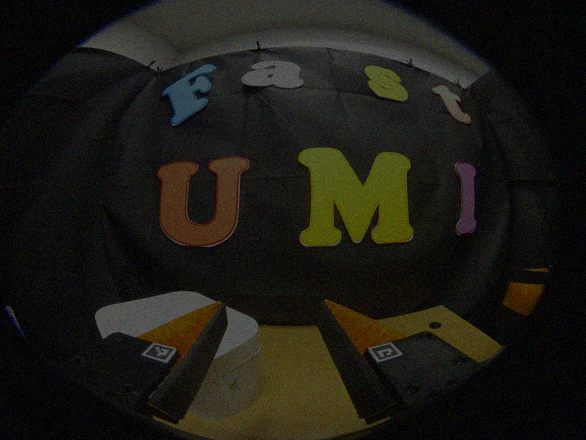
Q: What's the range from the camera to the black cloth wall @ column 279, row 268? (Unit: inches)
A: 19.7 in or so.
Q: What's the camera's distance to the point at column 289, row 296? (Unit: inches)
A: I'd say 19.8 in.
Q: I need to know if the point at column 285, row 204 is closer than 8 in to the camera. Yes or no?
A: No.
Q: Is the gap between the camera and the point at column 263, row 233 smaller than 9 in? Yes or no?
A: No.
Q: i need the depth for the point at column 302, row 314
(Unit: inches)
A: Estimated at 20.5 in.
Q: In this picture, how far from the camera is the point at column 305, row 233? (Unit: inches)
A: About 19.6 in from the camera.
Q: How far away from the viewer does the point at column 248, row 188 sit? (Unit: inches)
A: Somewhere near 20.0 in.
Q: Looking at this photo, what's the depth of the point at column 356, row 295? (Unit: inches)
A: The point at column 356, row 295 sits about 20.1 in away.
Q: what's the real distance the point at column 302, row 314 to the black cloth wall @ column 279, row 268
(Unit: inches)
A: It comes to 7.4 in.
